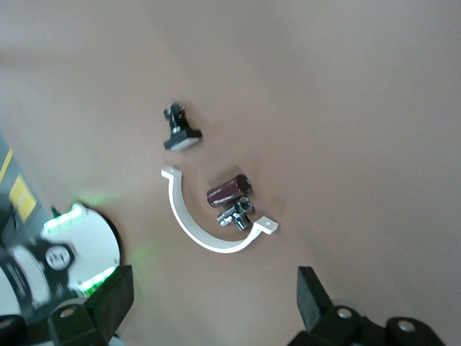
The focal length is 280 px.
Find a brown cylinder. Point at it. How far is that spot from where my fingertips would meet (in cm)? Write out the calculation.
Where the fingertips would meet: at (215, 281), depth ≈ 16.4 cm
Brown cylinder: at (229, 191), depth ≈ 38.0 cm
Ahead = object depth - fingertip depth = 38.0 - 16.4 = 21.6 cm
Right of the fingertips ≈ 0.6 cm
Down from the fingertips ≈ -4.1 cm
Distance = √(ahead² + right² + down²) = √(21.6² + 0.6² + (-4.1)²) = 22.0 cm
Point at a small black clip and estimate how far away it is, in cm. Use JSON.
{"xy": [180, 133], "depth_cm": 39.2}
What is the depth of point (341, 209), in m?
0.334
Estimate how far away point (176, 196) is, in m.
0.453
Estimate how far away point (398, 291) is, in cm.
32.7
